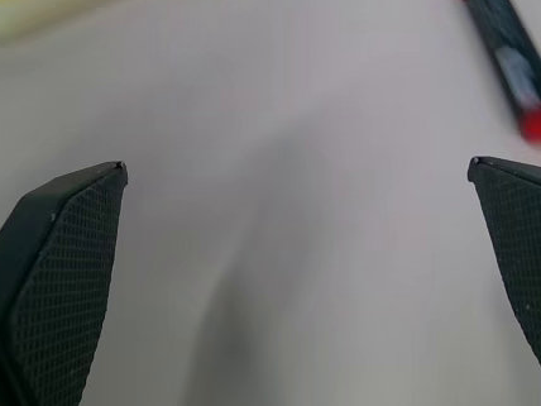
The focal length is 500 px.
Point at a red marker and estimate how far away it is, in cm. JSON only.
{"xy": [540, 110], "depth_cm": 19.0}
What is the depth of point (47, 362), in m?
0.06
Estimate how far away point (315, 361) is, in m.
0.13
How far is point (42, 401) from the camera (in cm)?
6.2
